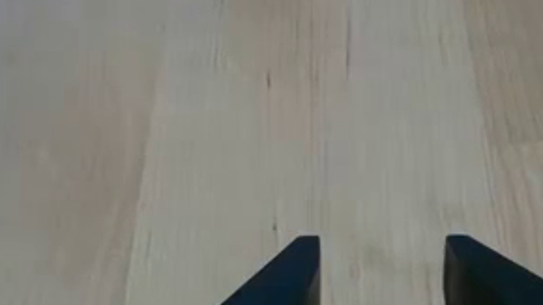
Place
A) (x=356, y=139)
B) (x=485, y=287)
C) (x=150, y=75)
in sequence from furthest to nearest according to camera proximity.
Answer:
1. (x=150, y=75)
2. (x=356, y=139)
3. (x=485, y=287)

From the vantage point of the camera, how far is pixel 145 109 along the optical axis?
0.182m

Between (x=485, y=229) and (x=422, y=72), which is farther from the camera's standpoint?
(x=422, y=72)

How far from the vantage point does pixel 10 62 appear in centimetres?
19.9

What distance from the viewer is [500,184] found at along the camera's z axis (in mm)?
153

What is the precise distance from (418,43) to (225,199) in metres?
0.074

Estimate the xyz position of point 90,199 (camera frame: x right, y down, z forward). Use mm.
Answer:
(-49, 13, 169)

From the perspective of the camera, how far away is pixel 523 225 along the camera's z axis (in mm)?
146

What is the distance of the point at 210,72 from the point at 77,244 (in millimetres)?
62

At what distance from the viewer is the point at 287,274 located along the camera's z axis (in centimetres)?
8.8

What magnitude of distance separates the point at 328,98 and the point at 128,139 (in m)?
0.058

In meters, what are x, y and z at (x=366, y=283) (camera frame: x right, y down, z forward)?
(0.023, 0.032, 0.145)

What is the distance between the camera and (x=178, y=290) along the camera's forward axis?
152 mm

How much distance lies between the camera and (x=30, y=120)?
0.186 m

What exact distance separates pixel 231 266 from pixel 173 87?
0.198 ft

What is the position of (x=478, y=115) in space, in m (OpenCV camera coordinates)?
(0.058, -0.010, 0.164)

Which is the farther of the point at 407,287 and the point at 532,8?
the point at 532,8

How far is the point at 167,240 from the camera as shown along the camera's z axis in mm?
159

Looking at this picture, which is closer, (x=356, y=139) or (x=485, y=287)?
(x=485, y=287)

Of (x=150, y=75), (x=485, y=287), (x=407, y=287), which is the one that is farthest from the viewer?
(x=150, y=75)

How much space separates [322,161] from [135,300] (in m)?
0.059

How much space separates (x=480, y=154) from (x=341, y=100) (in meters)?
0.042

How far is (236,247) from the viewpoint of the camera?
155 mm
